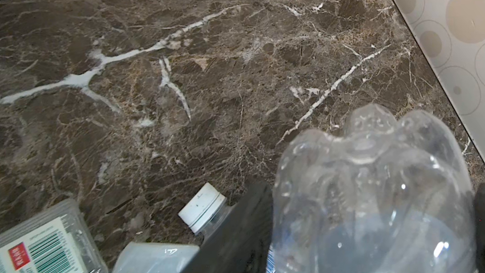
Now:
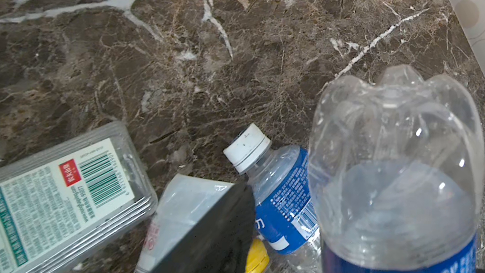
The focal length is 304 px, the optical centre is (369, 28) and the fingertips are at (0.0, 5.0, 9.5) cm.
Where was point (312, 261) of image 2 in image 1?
out of view
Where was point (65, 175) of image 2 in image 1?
[14, 259]
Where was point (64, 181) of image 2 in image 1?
[13, 265]
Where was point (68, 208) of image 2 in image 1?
out of view
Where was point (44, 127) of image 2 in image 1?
out of view
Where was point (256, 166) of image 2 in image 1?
[211, 224]
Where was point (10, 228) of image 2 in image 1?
out of view
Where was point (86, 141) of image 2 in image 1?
[36, 222]
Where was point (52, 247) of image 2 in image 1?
out of view
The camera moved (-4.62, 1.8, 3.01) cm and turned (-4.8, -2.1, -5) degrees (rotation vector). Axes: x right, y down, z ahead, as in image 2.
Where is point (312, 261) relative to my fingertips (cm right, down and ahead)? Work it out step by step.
Same point in image 1: out of view, so can't triangulate
Depth by eye ≈ 26.6 cm
Right of the camera ≈ -5.1 cm
Down from the camera ≈ 19.1 cm
Offset = (right, down, depth) − fingertips = (-5.1, 19.1, 26.6) − (0.0, 5.0, 9.5) = (-5.1, 14.1, 17.1) cm
Between the fingers? no
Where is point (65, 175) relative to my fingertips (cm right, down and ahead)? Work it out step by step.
Same point in image 1: (14, 259)
Lens distortion: small
Without the rotation = (14, 259) rotated by (4.8, 2.1, 5) degrees = (41, 185)
Shift in x = 41 − 65 = -24 px
Pixels from centre = 41 − 369 = -328 px
Depth = (focal length × move right − pixels from centre × move ahead) / shift = (304 × (-4.62) − (-328) × 3.01) / (-24) = (-1404.48 − (-987.28)) / (-24) = -417.2 / (-24) = 17.4 cm
Right of the camera ≈ -17.5 cm
Down from the camera ≈ 7.9 cm
Offset = (right, down, depth) − fingertips = (-17.5, 7.9, 17.4) − (0.0, 5.0, 9.5) = (-17.5, 2.9, 7.9) cm
Between the fingers? no
